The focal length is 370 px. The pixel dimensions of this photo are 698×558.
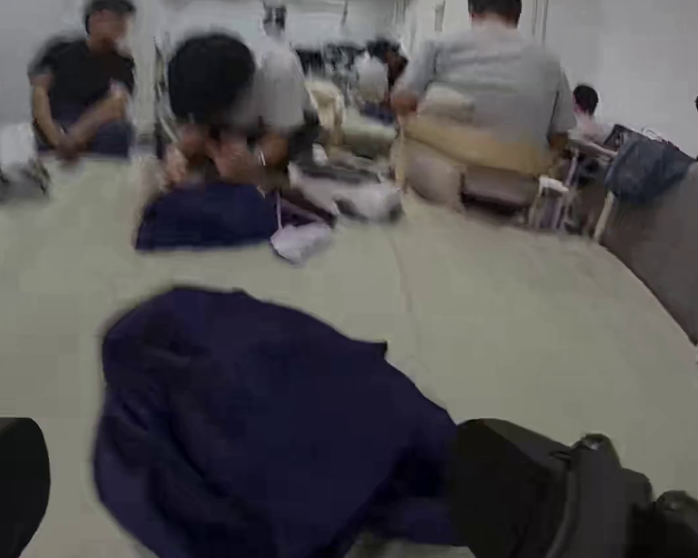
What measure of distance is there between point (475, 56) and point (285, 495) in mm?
1143

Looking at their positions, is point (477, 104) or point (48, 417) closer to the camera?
point (48, 417)

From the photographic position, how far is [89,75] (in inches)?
45.77

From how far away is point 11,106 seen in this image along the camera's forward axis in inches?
52.70

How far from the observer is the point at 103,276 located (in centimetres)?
44.5

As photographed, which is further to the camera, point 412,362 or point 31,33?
point 31,33

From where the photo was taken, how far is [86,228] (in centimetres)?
54.1

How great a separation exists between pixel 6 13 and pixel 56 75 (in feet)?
2.610

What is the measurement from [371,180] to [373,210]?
0.255ft

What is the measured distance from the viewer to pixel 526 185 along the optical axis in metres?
1.050

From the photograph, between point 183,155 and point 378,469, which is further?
point 183,155

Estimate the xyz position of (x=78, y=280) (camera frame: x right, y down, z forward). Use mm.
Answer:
(-369, 8, 422)

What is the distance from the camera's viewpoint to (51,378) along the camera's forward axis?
286 mm

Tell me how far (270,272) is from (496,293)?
402 millimetres

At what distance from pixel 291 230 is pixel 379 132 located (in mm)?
1487

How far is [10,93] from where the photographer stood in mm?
1293

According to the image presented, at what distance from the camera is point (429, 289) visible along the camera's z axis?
24.32 inches

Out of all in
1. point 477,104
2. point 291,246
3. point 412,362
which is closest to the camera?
point 412,362

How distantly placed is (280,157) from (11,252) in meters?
0.748

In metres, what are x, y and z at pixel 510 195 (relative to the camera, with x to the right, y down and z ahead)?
(0.501, -0.239, 1.075)

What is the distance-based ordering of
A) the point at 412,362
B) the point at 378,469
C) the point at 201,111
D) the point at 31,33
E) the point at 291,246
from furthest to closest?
the point at 31,33, the point at 201,111, the point at 291,246, the point at 412,362, the point at 378,469

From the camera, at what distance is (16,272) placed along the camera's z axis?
39.3 cm

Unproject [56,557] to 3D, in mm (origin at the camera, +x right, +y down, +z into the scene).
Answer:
(-188, 212, 161)
